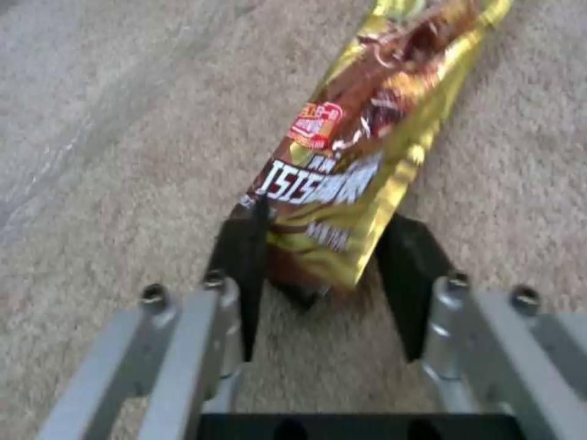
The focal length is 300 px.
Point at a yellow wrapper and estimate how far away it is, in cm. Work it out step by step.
Position in the image: (361, 165)
Opposite edges: (313, 95), (425, 158)
Apparent size = sqrt((425 - 313)^2 + (158 - 95)^2) = 129 px
Real size: about 5.1 cm
Distance from the camera = focal length * real size / apparent size = 300 * 5.1 / 129 = 11.9 cm
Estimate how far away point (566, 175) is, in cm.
12.4
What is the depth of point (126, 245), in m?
0.146
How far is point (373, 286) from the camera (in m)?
0.120
